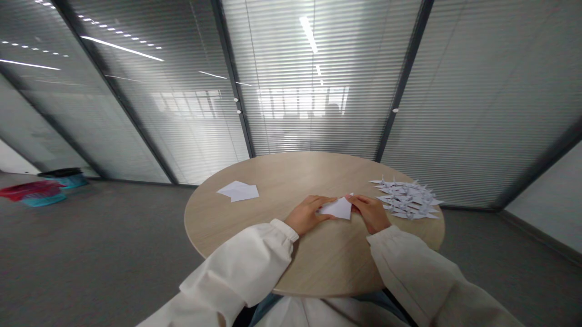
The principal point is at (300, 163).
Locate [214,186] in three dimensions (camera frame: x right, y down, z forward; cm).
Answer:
(-32.6, 11.4, 54.8)

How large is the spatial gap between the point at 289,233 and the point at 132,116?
6.805 ft

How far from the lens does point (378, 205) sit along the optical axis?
32.3 centimetres

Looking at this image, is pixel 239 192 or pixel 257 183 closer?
pixel 239 192

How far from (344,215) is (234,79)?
1294 millimetres

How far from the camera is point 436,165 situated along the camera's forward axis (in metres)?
1.186

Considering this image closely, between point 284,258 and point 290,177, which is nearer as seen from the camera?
point 284,258

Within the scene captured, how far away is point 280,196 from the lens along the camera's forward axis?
0.491 m

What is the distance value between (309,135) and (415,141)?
162.2cm

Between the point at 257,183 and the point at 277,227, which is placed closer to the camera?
the point at 277,227

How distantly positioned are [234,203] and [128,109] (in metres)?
1.887

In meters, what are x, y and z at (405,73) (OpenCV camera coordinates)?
(0.603, -0.695, 0.839)

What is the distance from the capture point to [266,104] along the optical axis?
7.774 meters

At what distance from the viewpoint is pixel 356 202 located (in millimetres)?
342

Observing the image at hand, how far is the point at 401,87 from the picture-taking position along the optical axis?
89.3 cm

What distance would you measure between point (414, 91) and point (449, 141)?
0.610 m

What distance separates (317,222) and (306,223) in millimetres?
30

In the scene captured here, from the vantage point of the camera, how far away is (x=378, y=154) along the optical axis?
1.163 m

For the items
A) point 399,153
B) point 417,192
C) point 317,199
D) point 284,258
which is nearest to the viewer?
point 284,258

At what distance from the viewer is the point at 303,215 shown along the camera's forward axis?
30.0 cm

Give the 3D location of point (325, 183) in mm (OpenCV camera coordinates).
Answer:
(94, 99, 565)

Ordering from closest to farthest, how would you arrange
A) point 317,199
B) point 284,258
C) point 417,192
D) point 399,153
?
point 284,258 → point 317,199 → point 417,192 → point 399,153

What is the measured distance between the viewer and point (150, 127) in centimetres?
145.5
